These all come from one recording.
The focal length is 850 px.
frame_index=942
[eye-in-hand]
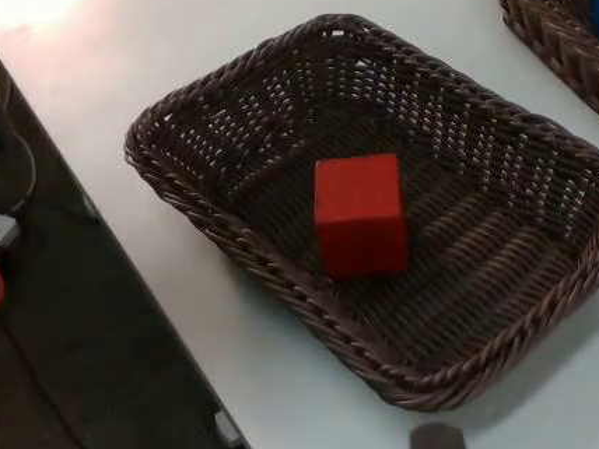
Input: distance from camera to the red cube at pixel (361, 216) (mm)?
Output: From the lens, the red cube at pixel (361, 216) is about 465 mm away.
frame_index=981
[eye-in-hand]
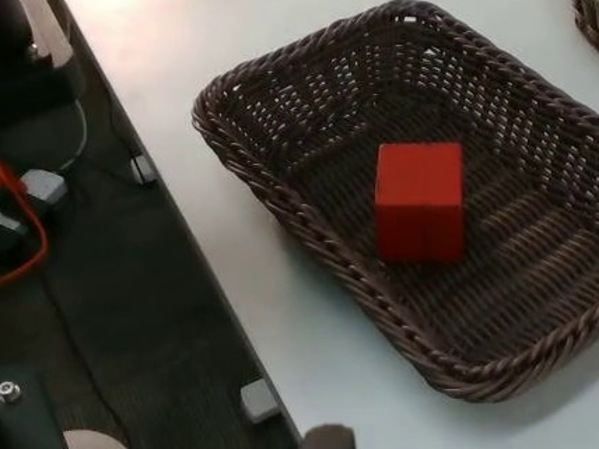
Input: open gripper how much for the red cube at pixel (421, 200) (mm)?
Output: The red cube at pixel (421, 200) measures 48 mm across.
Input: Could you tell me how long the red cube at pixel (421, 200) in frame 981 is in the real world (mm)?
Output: In the real world, the longest dimension of the red cube at pixel (421, 200) in frame 981 is about 69 mm.
